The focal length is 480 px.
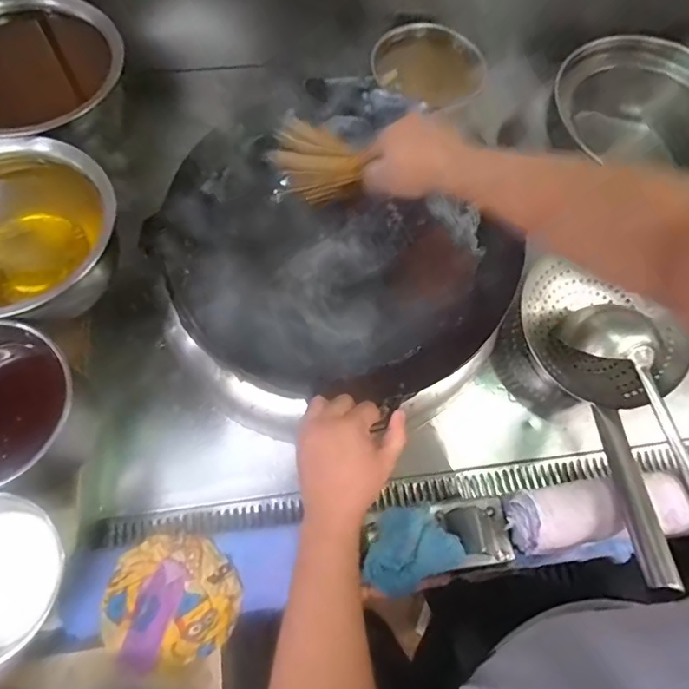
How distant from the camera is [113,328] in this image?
28.76 inches

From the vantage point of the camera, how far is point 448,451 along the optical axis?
0.888 m

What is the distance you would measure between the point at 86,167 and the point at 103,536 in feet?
1.609

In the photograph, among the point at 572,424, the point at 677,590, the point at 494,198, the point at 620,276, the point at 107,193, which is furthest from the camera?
the point at 572,424

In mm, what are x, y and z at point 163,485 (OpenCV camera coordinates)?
(-262, 204, 698)

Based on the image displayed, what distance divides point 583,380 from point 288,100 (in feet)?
1.976

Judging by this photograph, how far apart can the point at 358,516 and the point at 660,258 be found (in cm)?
30.9

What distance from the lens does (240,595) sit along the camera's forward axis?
0.575m

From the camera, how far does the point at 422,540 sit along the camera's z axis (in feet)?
1.812

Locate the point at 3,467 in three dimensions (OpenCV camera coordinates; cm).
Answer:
(-40.5, 14.5, 57.1)

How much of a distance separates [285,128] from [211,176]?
5.16 inches

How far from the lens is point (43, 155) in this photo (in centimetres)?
61.9

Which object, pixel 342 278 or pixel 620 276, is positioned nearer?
pixel 620 276

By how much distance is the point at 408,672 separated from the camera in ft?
3.846

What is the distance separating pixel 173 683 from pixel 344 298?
509 millimetres

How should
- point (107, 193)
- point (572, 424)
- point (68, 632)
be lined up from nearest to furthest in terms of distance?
point (68, 632), point (107, 193), point (572, 424)

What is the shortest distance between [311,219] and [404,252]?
14.7 cm

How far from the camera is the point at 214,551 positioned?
22.90 inches

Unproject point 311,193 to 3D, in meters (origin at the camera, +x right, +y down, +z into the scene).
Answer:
(-0.047, -0.220, 0.702)

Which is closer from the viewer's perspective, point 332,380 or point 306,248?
point 332,380

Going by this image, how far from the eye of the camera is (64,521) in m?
0.593

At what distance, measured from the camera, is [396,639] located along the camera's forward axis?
47.63 inches

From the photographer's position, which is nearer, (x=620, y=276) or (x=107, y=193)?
(x=620, y=276)
